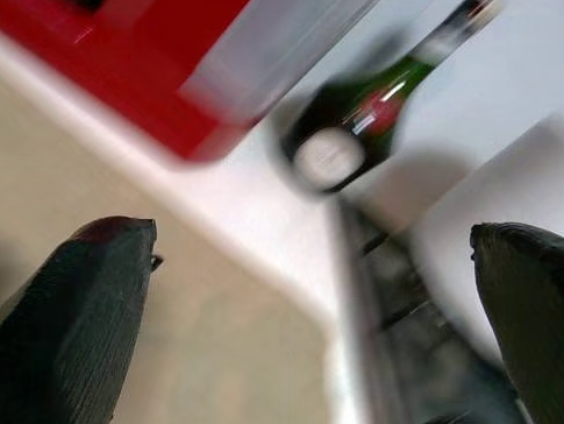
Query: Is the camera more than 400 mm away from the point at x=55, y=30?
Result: no
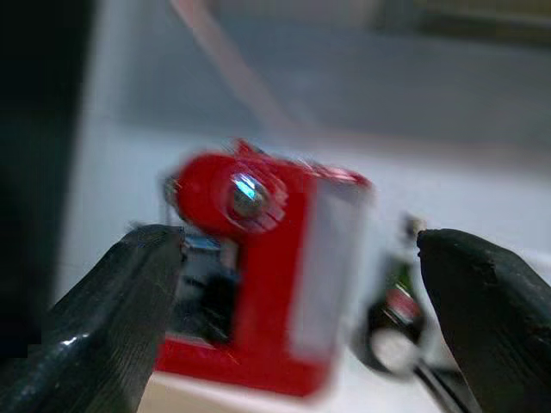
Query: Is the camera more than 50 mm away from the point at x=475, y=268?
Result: yes
